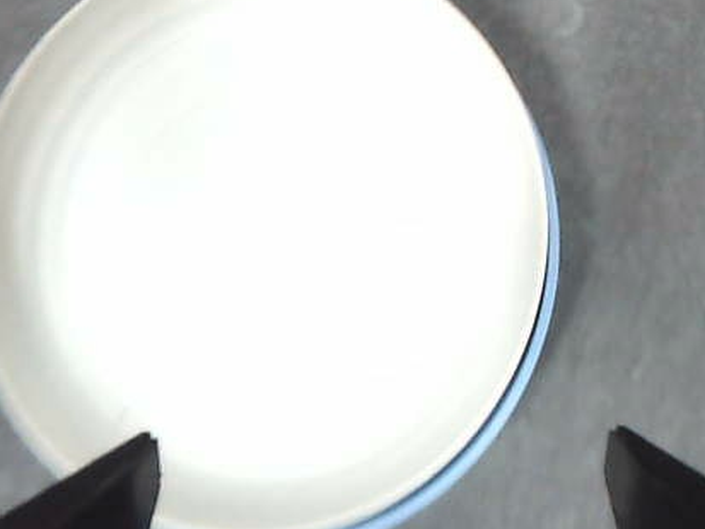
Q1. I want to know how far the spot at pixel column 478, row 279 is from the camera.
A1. Approx. 26.9 centimetres.

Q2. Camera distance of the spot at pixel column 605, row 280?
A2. Approx. 26.4 centimetres.

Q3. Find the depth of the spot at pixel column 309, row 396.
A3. Approx. 28.0 centimetres.

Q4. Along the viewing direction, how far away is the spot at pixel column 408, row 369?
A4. Approx. 27.1 centimetres.

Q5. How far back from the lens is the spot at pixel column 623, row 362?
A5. Approx. 25.7 centimetres.

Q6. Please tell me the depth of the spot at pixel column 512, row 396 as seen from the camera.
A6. Approx. 24.5 centimetres.

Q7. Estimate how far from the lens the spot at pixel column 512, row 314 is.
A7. Approx. 25.3 centimetres.

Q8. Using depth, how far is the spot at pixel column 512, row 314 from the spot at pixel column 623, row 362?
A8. Approx. 4.2 centimetres.

